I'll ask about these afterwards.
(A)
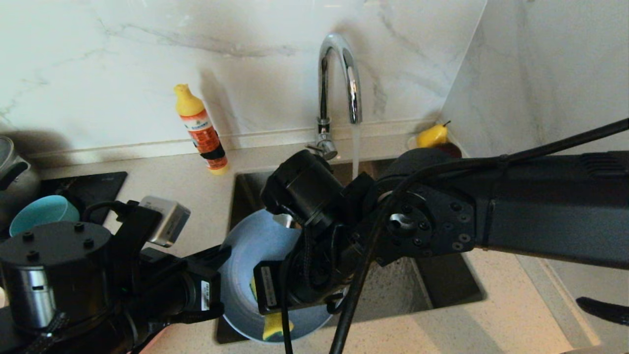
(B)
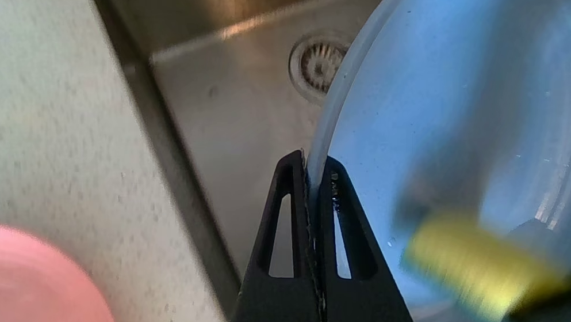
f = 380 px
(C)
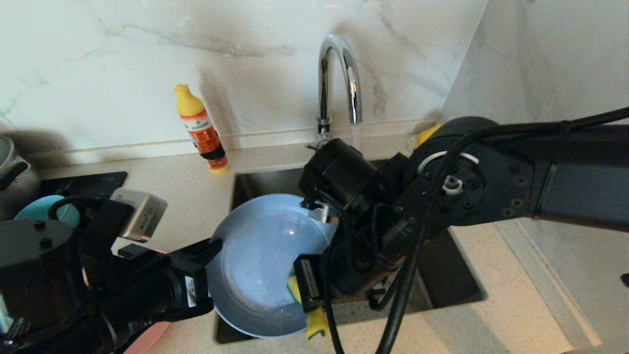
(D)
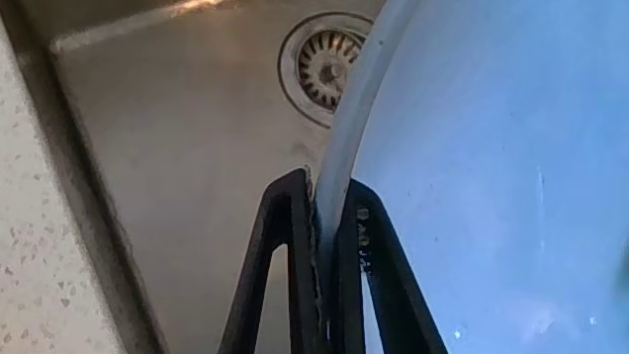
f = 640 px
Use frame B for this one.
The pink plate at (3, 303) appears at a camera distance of 23 cm.
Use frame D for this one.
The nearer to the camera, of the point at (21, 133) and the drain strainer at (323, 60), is the point at (21, 133).
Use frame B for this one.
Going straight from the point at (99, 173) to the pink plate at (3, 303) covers 10 cm.
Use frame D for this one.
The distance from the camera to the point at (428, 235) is 16 cm.
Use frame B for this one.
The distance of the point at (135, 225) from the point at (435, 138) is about 20 cm.
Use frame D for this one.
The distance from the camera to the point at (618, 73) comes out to 17 cm.
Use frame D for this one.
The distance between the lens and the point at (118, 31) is 56 cm.
